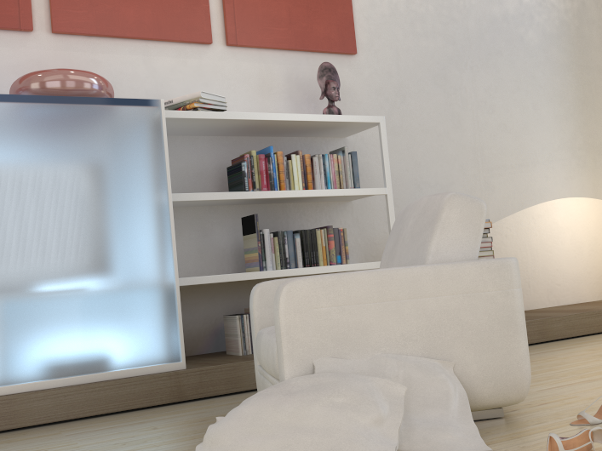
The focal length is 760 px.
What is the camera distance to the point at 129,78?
14.9 feet

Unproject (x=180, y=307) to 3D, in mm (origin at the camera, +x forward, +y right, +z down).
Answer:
(3821, -617, 419)

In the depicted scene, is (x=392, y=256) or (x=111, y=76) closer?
(x=392, y=256)

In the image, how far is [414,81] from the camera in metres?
5.64

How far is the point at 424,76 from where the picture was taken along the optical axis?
569 cm

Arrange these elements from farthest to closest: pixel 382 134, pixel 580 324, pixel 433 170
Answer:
pixel 433 170
pixel 580 324
pixel 382 134

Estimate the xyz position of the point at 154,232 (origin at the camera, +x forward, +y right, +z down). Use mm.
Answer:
(3797, -743, 37)

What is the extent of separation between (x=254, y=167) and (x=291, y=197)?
0.29 metres

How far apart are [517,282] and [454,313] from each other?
27cm

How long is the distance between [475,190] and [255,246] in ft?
7.08

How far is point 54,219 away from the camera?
3553mm

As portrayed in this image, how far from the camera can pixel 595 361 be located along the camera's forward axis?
402cm

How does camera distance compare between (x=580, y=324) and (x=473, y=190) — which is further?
(x=473, y=190)

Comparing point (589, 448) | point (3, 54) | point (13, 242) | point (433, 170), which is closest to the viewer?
point (589, 448)

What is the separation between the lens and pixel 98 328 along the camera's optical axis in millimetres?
3602

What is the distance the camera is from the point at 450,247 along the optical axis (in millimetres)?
2813

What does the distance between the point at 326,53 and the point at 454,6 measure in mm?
1298

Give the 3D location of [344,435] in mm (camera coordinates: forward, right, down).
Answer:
(2234, 128, 620)

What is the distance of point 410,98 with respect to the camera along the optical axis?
5608mm

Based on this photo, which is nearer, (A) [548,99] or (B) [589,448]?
(B) [589,448]

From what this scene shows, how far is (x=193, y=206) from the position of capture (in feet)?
15.2

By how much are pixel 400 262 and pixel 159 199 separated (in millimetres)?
1390

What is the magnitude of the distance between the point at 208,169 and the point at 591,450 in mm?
3053
